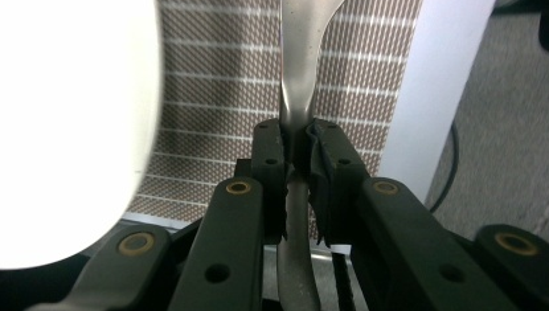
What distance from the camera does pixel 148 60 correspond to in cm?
9.0

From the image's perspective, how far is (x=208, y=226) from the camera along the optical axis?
0.201 feet

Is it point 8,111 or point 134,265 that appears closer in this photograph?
point 134,265

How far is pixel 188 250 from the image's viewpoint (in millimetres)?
72

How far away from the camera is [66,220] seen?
0.131 m

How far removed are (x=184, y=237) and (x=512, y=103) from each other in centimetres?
106.4

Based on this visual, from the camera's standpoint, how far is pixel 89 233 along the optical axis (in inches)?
5.00

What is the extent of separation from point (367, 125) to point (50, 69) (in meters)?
0.140

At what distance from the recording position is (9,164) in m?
0.136

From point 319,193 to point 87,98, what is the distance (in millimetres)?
110

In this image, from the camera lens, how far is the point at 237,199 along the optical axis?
2.79 inches

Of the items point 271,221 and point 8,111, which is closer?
point 271,221

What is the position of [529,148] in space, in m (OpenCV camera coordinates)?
(0.791, -0.020, 0.880)

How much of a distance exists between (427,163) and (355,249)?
0.068m

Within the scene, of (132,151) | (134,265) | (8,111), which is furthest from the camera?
(8,111)

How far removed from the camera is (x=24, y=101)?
13.2 centimetres

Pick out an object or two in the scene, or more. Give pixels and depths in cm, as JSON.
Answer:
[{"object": "plate", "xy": [66, 129], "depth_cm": 13.0}, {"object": "utensil", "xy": [295, 95], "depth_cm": 9.7}]

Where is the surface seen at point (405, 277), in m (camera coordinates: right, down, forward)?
(0.024, 0.022, 0.051)
